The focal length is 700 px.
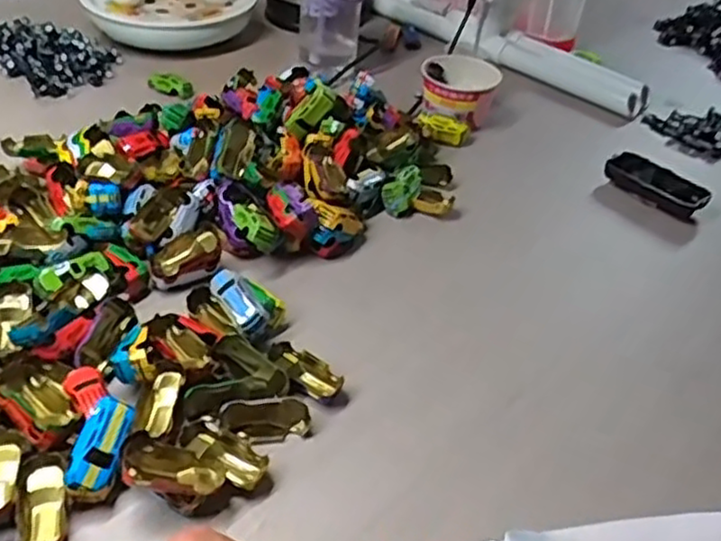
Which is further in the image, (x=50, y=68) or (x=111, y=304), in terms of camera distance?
(x=50, y=68)

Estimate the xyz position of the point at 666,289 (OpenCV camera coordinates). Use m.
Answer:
(0.292, 0.019, 0.681)

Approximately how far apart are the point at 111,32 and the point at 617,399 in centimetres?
81.1

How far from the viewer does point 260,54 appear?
3.236 ft

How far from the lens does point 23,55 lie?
3.014ft

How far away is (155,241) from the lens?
63.4cm

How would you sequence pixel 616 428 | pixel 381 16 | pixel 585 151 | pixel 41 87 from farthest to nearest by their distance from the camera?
pixel 381 16 → pixel 41 87 → pixel 585 151 → pixel 616 428

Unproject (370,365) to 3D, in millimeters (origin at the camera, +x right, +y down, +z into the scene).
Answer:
(8, 79, 582)

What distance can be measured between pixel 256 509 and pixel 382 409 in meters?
0.129

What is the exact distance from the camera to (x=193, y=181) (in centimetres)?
71.7

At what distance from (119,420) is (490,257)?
394mm

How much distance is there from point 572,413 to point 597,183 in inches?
11.66

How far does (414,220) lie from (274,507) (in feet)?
1.157

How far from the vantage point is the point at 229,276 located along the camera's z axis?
58.7 centimetres

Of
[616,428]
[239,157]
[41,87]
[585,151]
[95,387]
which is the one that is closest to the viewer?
[95,387]

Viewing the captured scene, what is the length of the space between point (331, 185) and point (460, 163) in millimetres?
160

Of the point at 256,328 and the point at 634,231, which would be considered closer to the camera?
the point at 256,328

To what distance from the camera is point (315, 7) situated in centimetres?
91.3

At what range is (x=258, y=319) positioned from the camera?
0.563 m

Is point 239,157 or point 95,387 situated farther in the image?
point 239,157

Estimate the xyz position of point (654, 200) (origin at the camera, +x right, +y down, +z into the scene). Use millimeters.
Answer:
(304, -72, 737)

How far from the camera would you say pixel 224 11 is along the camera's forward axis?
1.026 meters

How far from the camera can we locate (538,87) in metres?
0.926
